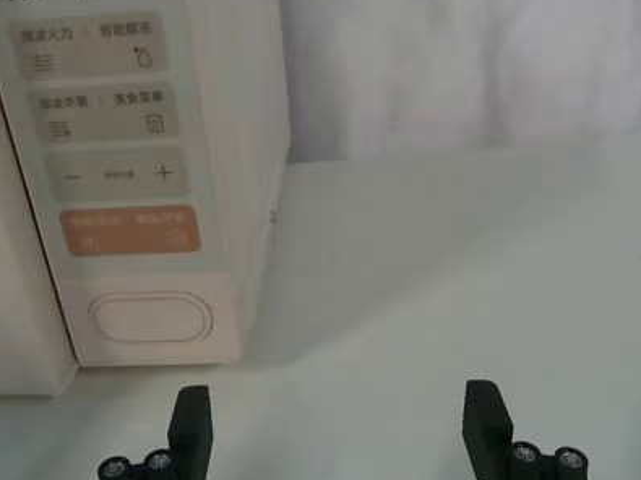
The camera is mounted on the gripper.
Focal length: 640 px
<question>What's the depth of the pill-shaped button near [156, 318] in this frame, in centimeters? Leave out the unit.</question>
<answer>29.2</answer>
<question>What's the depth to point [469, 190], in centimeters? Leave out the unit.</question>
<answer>47.8</answer>
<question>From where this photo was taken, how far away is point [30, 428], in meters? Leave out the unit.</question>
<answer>0.293</answer>
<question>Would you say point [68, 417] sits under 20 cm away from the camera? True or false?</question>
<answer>false</answer>
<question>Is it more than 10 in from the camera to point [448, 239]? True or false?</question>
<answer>true</answer>
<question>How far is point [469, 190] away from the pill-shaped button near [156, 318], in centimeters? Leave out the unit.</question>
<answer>27.3</answer>
